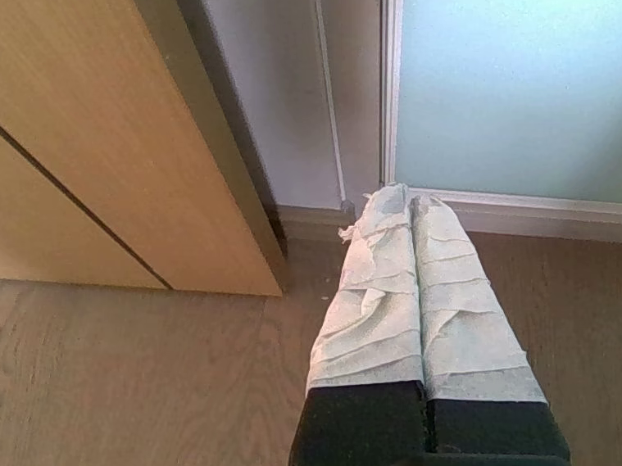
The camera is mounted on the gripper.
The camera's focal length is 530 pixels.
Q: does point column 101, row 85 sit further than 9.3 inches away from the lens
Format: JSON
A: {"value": true}
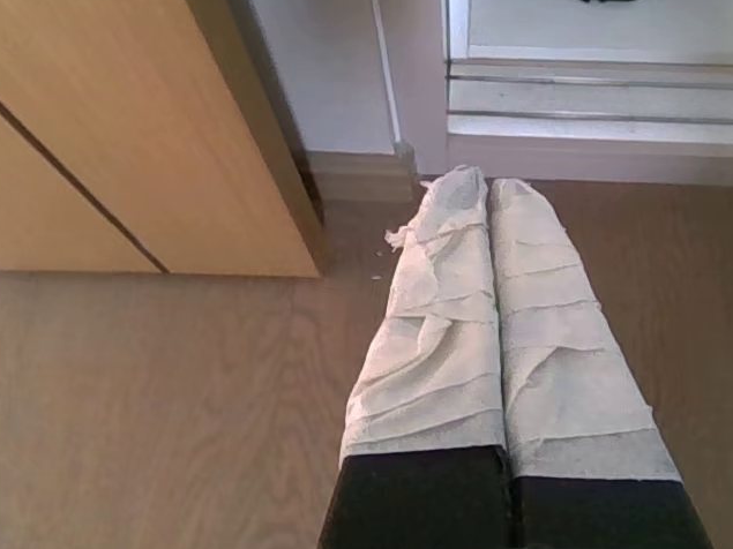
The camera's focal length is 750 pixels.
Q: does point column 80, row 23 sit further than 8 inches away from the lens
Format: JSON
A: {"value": true}
